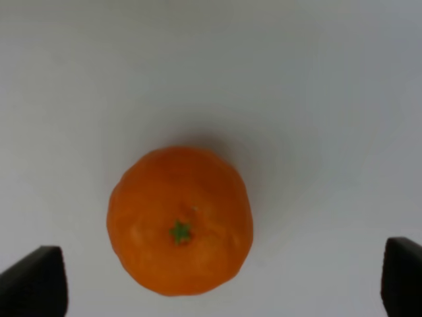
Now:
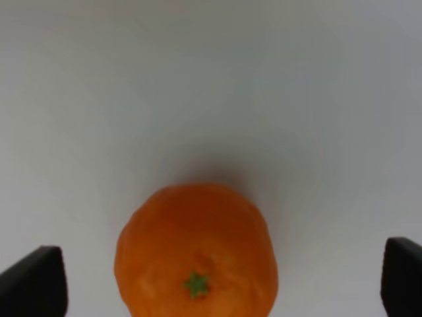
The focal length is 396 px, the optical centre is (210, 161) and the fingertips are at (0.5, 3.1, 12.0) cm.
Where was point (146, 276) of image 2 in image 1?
[135, 225]
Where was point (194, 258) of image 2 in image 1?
[178, 209]
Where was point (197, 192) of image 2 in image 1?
[182, 153]
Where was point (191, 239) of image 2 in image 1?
[176, 193]
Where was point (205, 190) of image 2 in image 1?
[189, 152]
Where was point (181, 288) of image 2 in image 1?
[166, 235]
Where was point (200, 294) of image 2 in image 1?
[183, 240]
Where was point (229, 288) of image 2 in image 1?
[209, 236]
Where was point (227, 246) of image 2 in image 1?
[207, 199]
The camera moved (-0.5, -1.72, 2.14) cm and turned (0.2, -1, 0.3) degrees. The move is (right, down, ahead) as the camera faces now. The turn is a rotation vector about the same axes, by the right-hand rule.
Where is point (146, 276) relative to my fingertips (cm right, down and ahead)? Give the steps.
In image 1: (135, 225)
Lens distortion: small
With the camera's turn undone = (135, 225) rotated by (-0.2, 1, -0.3) degrees = (142, 227)
Disparity in y = 227 − 276 = -49 px
Pixels from centre = 227 − 161 = 66 px
Depth = (focal length × move down − pixels from centre × move ahead) ÷ disparity = (396 × (-1.72) − 66 × 2.14) ÷ (-49) = (-681.12 − 141.24) ÷ (-49) = -822.36 ÷ (-49) = 16.8 cm
Right of the camera = (x − centre x) × depth ÷ focal length = (146 − 210) × 16.8 ÷ 396 = -2.7 cm
Down from the camera = (y − centre y) × depth ÷ focal length = (276 − 161) × 16.8 ÷ 396 = 4.9 cm
Offset = (right, down, depth) − fingertips = (-2.7, 4.9, 16.8) − (0.5, 3.1, 12.0) = (-3.2, 1.8, 4.8) cm
Between the fingers? no
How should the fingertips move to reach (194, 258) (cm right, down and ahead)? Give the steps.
In image 1: (178, 209)
Lens distortion: small
With the camera's turn undone = (178, 209) rotated by (-0.2, 1, -0.3) degrees = (185, 210)
Disparity in y = 210 − 258 = -48 px
Pixels from centre = 210 − 161 = 49 px
Depth = (focal length × move down − pixels from centre × move ahead) ÷ disparity = (396 × (-1.72) − 49 × 2.14) ÷ (-48) = (-681.12 − 104.86) ÷ (-48) = -785.98 ÷ (-48) = 16.4 cm
Right of the camera = (x − centre x) × depth ÷ focal length = (194 − 210) × 16.4 ÷ 396 = -0.7 cm
Down from the camera = (y − centre y) × depth ÷ focal length = (258 − 161) × 16.4 ÷ 396 = 4.0 cm
Offset = (right, down, depth) − fingertips = (-0.7, 4.0, 16.4) − (0.5, 3.1, 12.0) = (-1.2, 0.9, 4.4) cm
Between the fingers? no
